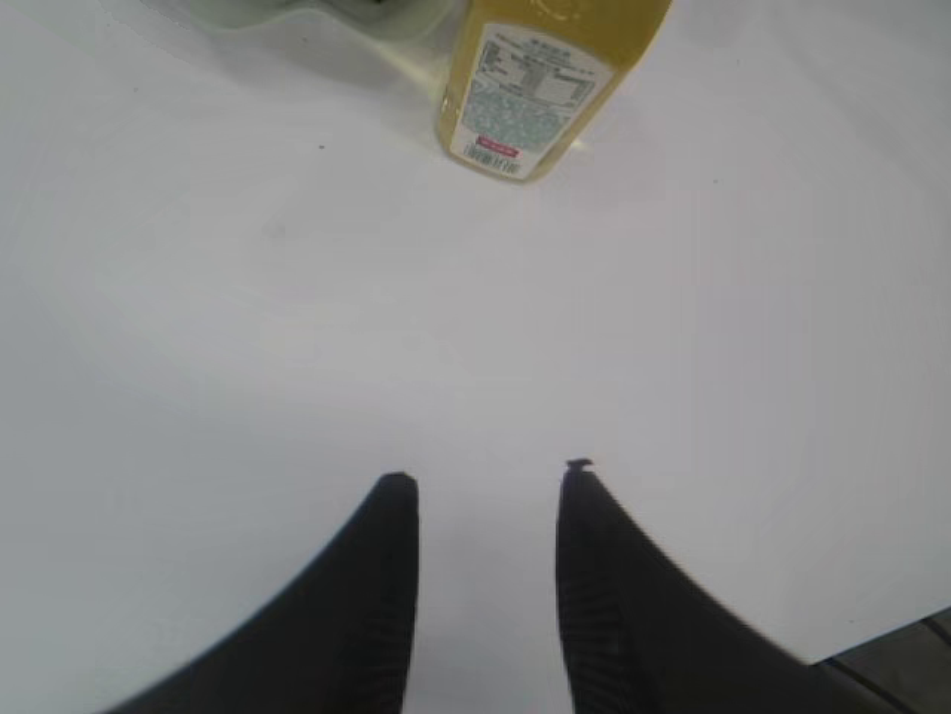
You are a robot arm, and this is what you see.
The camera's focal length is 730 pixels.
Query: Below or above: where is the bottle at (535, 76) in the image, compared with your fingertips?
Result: Above.
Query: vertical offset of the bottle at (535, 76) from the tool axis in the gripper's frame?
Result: Up by 7cm.
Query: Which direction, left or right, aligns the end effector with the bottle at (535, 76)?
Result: Right.
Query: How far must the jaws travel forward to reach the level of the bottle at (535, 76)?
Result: 15cm.
